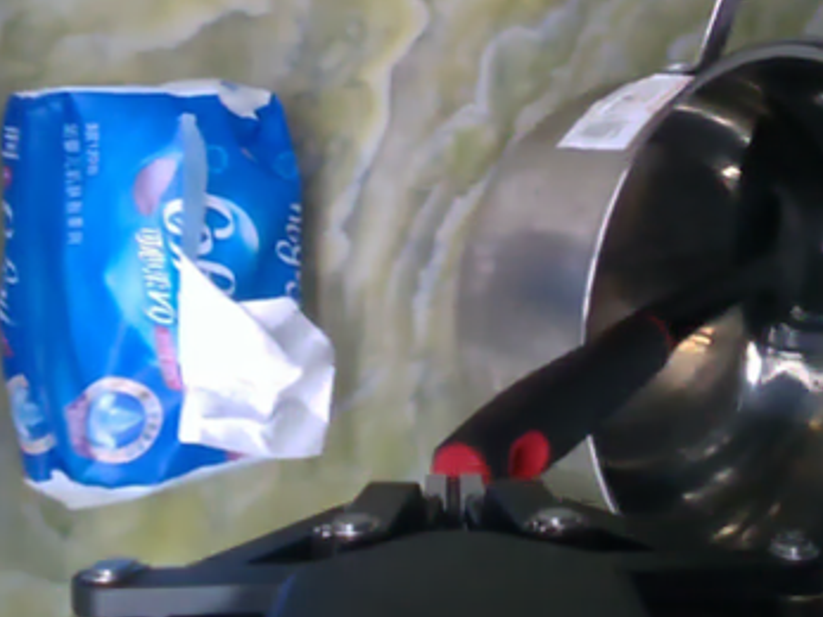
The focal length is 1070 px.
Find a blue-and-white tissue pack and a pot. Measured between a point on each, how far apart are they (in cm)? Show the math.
Blue-and-white tissue pack: pixel (169, 361), depth ≈ 38.1 cm
Pot: pixel (781, 437), depth ≈ 53.7 cm
Offset in the image plane ≈ 26.9 cm
Depth offset = 53.7 - 38.1 = 15.6 cm
Total distance = √(offset in the image plane² + depth offset²) = √(26.9² + 15.6²) = 31.1 cm
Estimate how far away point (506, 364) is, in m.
0.426
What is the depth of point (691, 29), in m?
0.576
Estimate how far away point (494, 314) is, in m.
0.434
